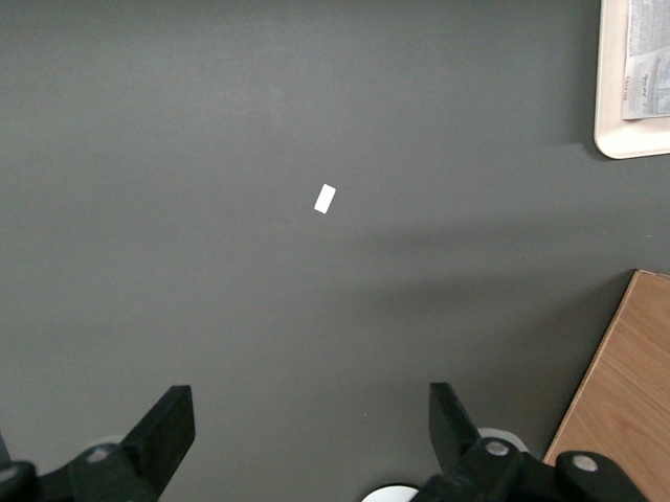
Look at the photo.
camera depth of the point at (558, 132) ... 52.2 centimetres
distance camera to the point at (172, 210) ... 57.6 centimetres
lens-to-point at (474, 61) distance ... 50.4 centimetres
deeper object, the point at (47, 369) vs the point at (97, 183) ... the point at (47, 369)
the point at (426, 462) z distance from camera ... 67.7 centimetres
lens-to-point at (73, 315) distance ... 63.0 centimetres
